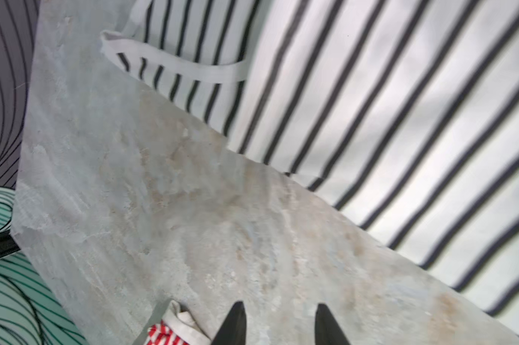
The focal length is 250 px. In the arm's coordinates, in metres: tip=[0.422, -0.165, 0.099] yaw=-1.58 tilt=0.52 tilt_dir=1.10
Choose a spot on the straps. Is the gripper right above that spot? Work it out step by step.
Straps: at (430, 94)
Going straight down, the gripper lands at: (336, 218)
Error right in the picture ≈ 0.045 m
Error up in the picture ≈ 0.075 m
Picture right, in the arm's axes = (cos(yaw), sin(yaw)) = (cos(-1.58), sin(-1.58)) = (-0.009, -1.000)
Picture up, in the arm's axes = (-sin(yaw), cos(yaw)) = (1.000, -0.009)
Move = error right × picture right + error up × picture up = 0.045 × (-0.009, -1.000) + 0.075 × (1.000, -0.009) = (0.075, -0.046) m
Target = tip + move = (0.422, -0.165) + (0.075, -0.046) = (0.497, -0.211) m
Distance to move = √(0.075² + (-0.046)²) = 0.088 m
Lined up (within 0.02 m)? 0.088 ≥ 0.02, so no
